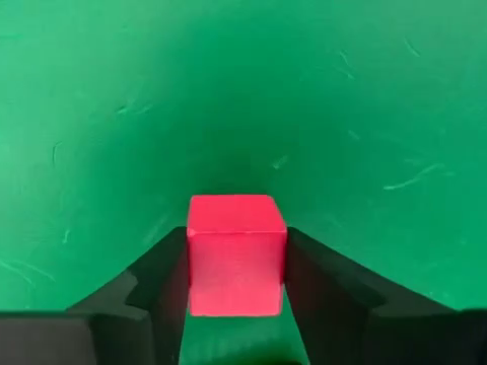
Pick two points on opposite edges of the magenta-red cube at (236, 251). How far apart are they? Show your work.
Real size ≈ 3.9 cm
Endpoints: (236, 195), (236, 315)
Size in pixels = 315 - 195 = 120 px
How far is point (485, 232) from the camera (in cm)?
12.7
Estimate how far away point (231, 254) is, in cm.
9.3
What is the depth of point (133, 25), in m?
0.105
